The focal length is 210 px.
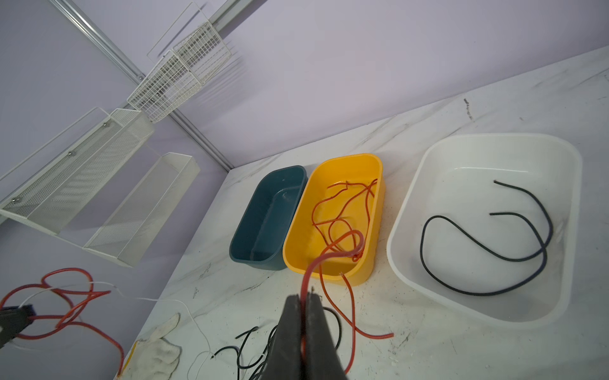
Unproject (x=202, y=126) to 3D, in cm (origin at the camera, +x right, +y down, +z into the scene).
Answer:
(-38.7, -21.1, 83.7)

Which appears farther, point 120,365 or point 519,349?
point 120,365

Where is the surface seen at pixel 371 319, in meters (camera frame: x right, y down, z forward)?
(0.103, 0.186, 0.314)

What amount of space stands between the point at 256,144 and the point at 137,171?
394mm

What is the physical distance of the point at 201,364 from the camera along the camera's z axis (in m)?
0.424

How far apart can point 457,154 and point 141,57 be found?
888mm

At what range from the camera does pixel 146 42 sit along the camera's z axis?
2.054 feet

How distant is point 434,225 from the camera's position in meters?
0.340

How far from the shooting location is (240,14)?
1.639 ft

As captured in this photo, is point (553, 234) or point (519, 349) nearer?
point (519, 349)

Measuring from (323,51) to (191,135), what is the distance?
0.605 m

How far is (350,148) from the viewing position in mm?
575

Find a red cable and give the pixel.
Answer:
(307, 273)

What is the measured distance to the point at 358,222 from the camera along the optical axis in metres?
0.421

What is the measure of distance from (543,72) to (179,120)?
101.1cm

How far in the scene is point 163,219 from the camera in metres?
0.614

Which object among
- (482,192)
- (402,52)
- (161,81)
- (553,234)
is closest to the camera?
(553,234)

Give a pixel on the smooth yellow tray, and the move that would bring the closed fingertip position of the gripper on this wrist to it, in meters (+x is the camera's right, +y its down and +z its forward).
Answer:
(298, 240), offset (-0.003, 0.056, 0.334)

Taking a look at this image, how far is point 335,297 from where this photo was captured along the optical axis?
0.360 m
